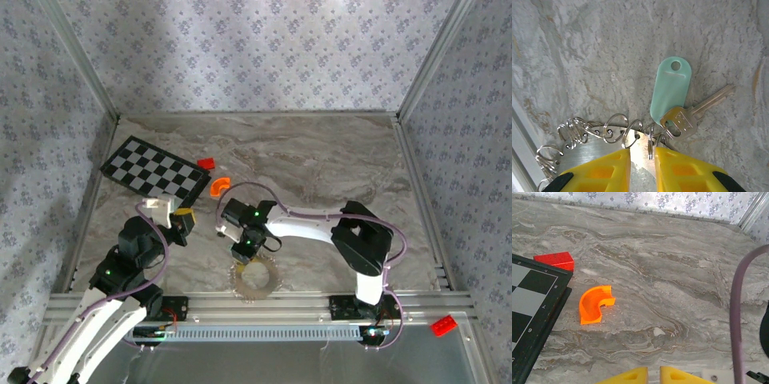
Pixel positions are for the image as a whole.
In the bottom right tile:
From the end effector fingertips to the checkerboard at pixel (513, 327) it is 22.6 cm.
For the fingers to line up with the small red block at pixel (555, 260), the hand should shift 16.9 cm to the left.
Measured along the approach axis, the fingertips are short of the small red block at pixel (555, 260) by 27.8 cm.
